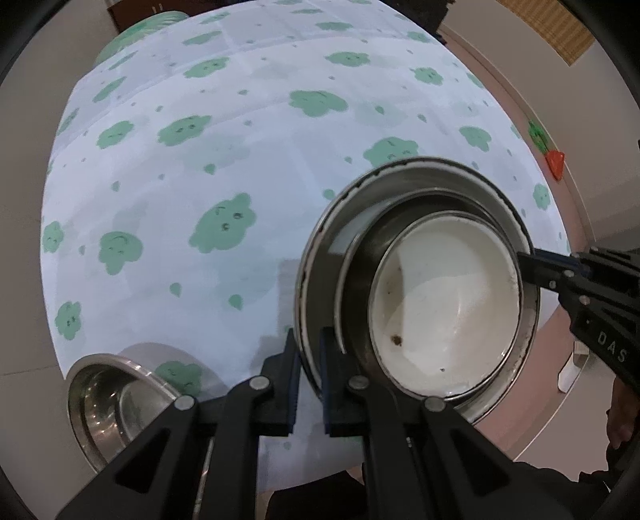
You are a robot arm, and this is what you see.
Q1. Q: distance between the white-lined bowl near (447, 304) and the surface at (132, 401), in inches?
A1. I get 11.9 in.

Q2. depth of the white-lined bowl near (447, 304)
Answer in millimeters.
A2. I'd estimate 154 mm.

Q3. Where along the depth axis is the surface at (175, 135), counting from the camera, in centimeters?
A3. It's roughly 21.3 cm from the lens.

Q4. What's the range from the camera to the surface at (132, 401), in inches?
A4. Approximately 6.8 in.

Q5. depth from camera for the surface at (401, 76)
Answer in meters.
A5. That's 0.252 m.

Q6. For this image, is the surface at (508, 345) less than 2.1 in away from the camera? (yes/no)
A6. No

